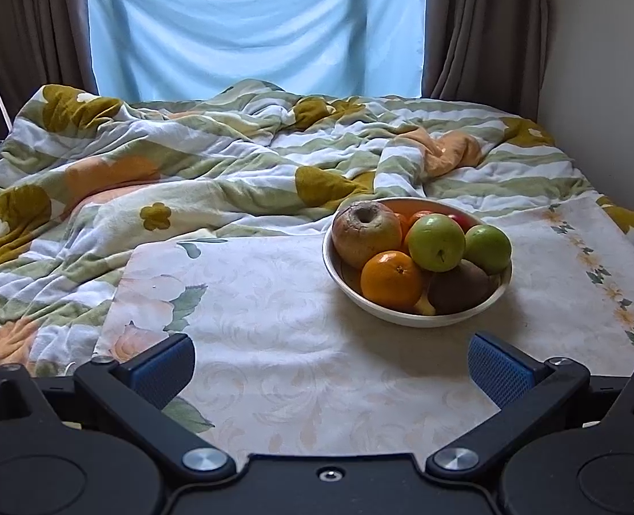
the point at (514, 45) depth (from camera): 1308 mm
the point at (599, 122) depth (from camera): 1029 mm
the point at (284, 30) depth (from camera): 1424 mm
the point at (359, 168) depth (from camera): 981 mm
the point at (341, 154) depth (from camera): 1050 mm
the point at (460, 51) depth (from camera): 1332 mm
